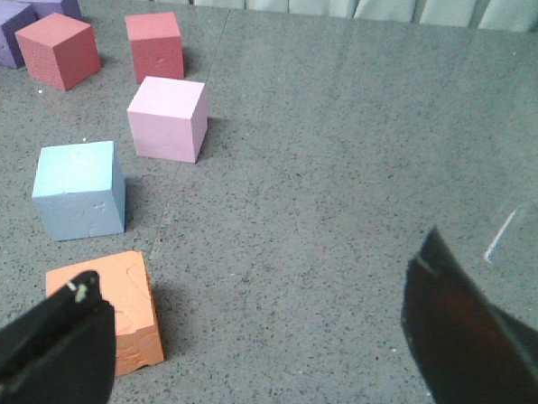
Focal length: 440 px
the smoother blue block at x=80, y=190 along-axis offset from the fingertips ... 23cm
the smoother blue block at x=80, y=190 left/right of gripper ... left
